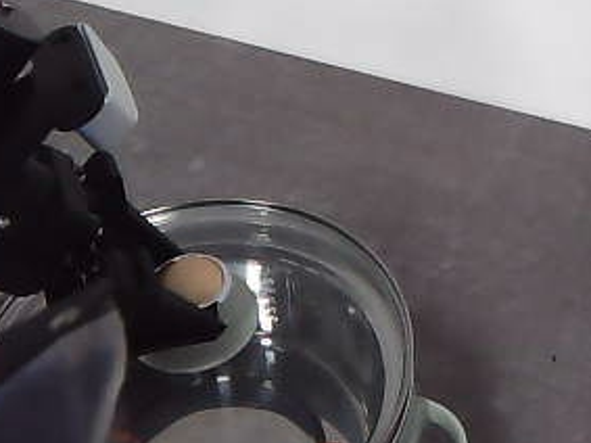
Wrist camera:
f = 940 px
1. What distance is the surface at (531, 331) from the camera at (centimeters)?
Approximately 71.5 centimeters.
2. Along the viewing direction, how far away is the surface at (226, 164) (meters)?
Roughly 0.882 meters.
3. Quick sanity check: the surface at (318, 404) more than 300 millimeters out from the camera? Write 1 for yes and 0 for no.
1
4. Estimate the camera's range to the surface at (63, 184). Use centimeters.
The camera is 44.3 centimeters from the surface at (63, 184).
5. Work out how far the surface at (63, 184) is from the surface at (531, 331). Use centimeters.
Close to 40.6 centimeters.
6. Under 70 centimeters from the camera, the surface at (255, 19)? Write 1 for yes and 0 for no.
0
